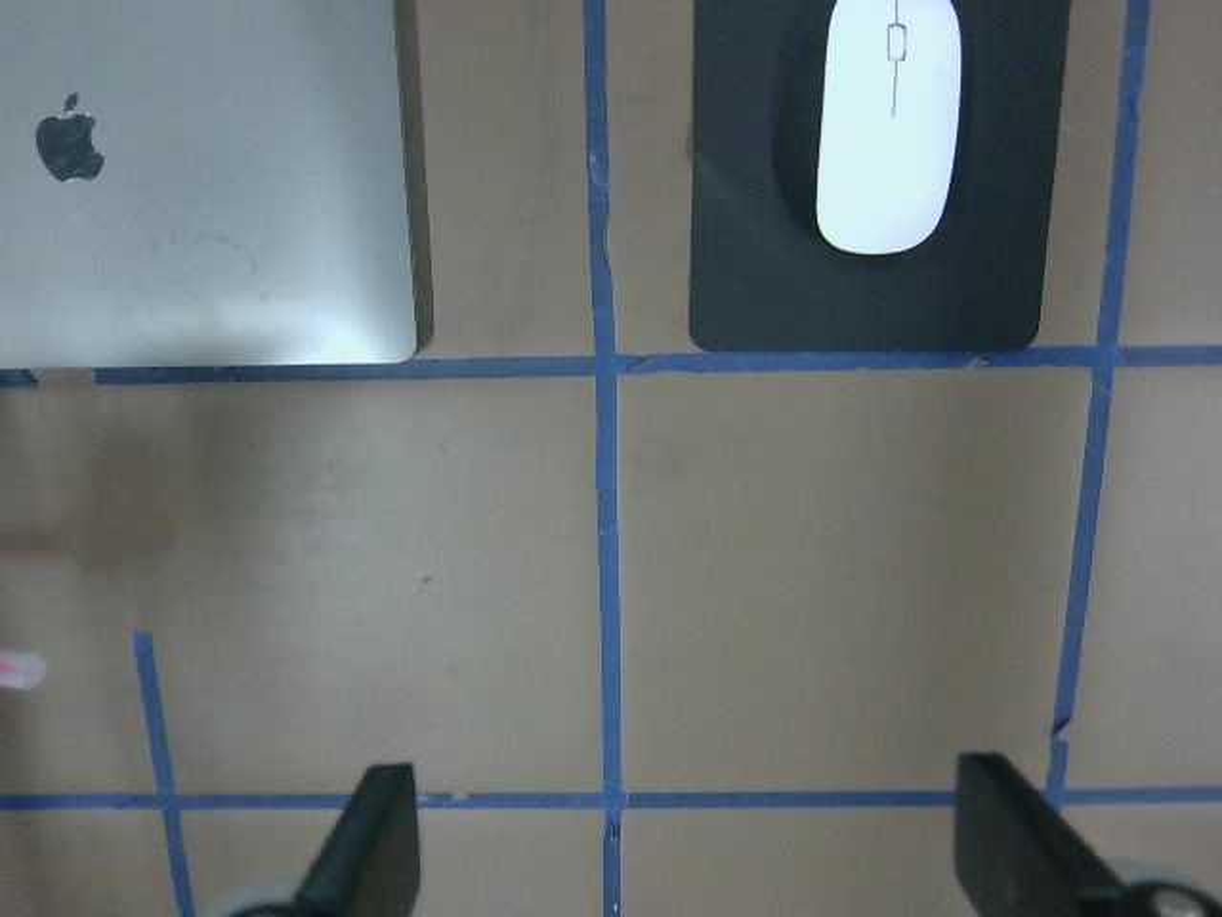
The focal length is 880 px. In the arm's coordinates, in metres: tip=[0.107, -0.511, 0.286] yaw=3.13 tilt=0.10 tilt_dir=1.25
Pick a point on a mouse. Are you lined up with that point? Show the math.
Mouse: pixel (892, 71)
Spot straight below the gripper: (658, 467)
Gap right in the picture ~ 0.100 m
Gap up in the picture ~ 0.177 m
Picture right, in the arm's axes = (cos(yaw), sin(yaw)) = (cos(3.13), sin(3.13)) = (-1.000, 0.012)
Picture up, in the arm's axes = (-sin(yaw), cos(yaw)) = (-0.012, -1.000)
Move = gap right * picture right + gap up * picture up = 0.100 * (-1.000, 0.012) + 0.177 * (-0.012, -1.000) = (-0.102, -0.176) m
New position = tip + move = (0.107, -0.511) + (-0.102, -0.176) = (0.005, -0.687) m
Distance to move = sqrt((-0.102)**2 + (-0.176)**2) = 0.203 m
Lined up (within 0.02 m)? 0.203 >= 0.02, so no
